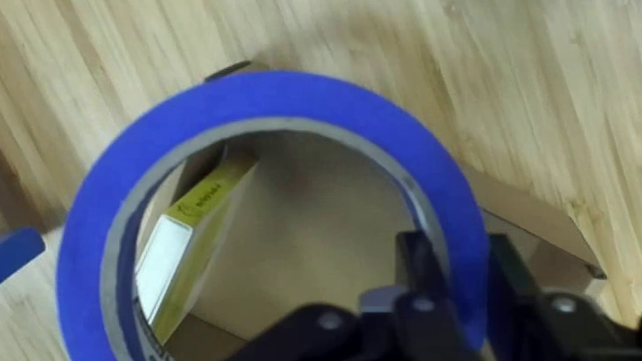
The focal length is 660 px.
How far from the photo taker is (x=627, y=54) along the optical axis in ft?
0.97

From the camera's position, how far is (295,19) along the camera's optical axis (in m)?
0.31

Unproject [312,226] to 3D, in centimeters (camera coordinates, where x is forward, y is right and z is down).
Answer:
(33.9, -0.4, 2.4)

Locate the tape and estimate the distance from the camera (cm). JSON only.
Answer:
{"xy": [81, 275], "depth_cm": 15.1}

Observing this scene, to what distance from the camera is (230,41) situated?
31.8 cm

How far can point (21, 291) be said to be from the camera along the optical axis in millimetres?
377

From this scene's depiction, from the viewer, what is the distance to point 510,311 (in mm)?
136

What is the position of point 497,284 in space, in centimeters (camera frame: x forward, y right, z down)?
(14.9, 4.1, 2.4)

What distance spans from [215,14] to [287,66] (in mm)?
42

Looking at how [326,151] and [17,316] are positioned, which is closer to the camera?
[326,151]

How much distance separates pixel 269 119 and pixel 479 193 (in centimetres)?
15.0

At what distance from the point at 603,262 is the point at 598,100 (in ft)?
0.27

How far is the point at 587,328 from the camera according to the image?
11.8cm

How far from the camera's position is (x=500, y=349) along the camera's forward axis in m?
0.14

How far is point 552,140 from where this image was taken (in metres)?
0.31

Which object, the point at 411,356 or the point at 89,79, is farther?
the point at 89,79

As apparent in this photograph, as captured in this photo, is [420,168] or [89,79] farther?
[89,79]
